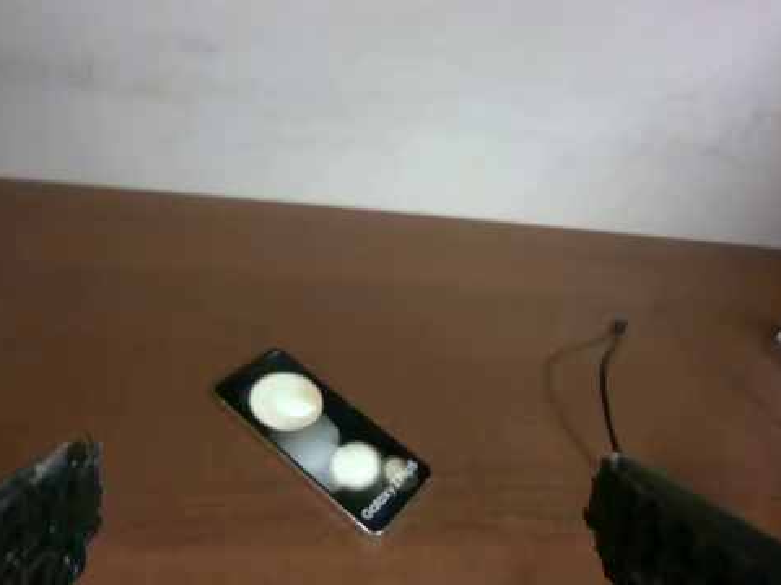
* **the phone len:** 16.5 cm.
